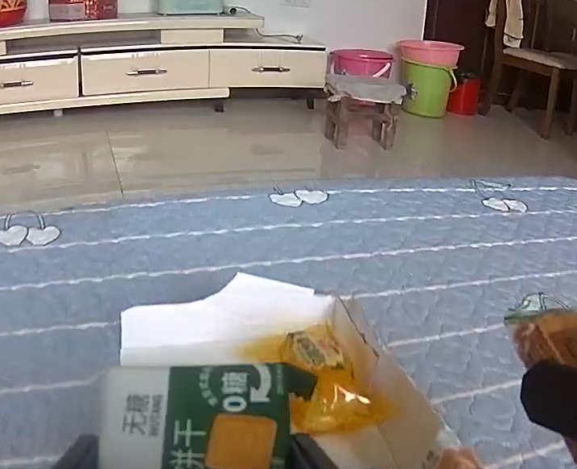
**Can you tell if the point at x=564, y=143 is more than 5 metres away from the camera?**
No.

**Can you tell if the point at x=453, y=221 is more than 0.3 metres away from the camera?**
Yes.

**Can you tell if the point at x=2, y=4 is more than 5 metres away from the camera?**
No.

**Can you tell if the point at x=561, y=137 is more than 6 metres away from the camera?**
No.

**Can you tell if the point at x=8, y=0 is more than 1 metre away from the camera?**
Yes.

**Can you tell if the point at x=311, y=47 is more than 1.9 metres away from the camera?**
Yes.

